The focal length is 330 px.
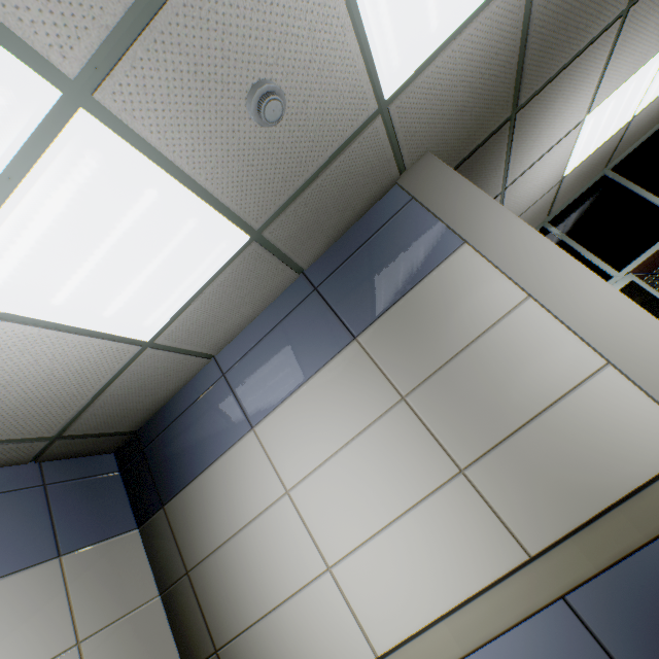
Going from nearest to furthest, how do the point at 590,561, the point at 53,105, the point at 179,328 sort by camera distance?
the point at 53,105 < the point at 590,561 < the point at 179,328

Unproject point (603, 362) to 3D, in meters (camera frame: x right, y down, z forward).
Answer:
(1.40, 0.17, 1.68)

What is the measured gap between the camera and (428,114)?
204 cm

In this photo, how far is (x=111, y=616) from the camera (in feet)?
6.93

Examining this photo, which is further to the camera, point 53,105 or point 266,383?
point 266,383

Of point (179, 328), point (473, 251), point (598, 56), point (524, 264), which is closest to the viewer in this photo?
point (524, 264)

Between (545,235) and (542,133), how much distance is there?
94.5 inches

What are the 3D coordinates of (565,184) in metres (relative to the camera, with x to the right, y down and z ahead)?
(3.15, -1.93, 4.40)

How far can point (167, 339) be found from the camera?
7.22 feet

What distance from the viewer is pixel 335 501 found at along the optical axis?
205 centimetres

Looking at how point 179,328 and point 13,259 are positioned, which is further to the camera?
point 179,328

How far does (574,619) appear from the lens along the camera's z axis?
4.98ft

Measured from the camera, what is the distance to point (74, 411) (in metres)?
2.21

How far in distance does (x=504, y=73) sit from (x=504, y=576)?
294cm

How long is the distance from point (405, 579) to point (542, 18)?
11.1 ft

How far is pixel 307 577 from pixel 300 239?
2137mm

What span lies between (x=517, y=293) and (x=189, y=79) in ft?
6.19

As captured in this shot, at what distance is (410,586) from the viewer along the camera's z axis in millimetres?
1801

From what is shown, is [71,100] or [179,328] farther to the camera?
[179,328]

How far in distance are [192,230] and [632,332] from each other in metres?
2.28

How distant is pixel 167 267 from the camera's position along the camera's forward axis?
5.84ft

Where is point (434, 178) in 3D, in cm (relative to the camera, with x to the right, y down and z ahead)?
(71, -102, 223)

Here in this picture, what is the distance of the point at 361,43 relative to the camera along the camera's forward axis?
1.50 m
